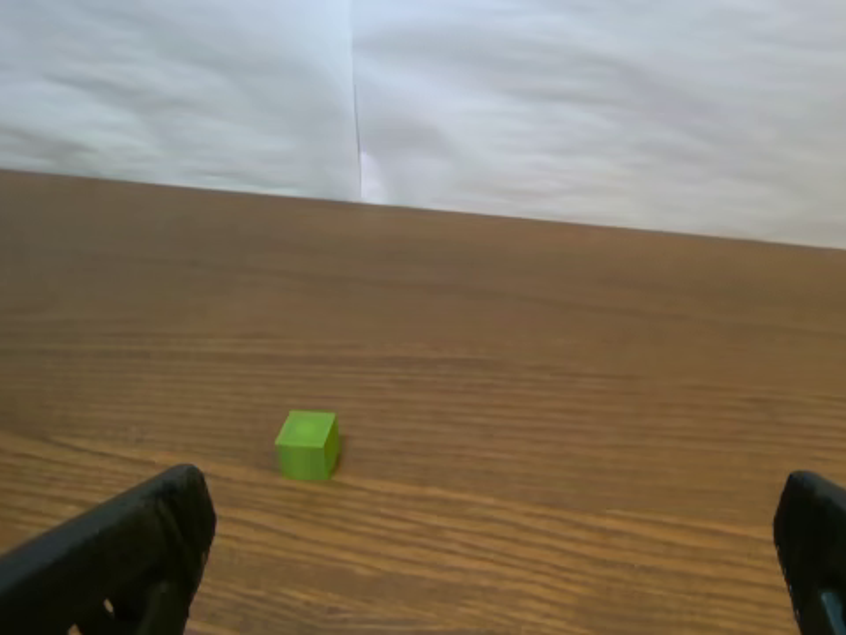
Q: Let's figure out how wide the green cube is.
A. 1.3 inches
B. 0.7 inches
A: A
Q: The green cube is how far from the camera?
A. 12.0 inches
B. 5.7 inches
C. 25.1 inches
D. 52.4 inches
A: A
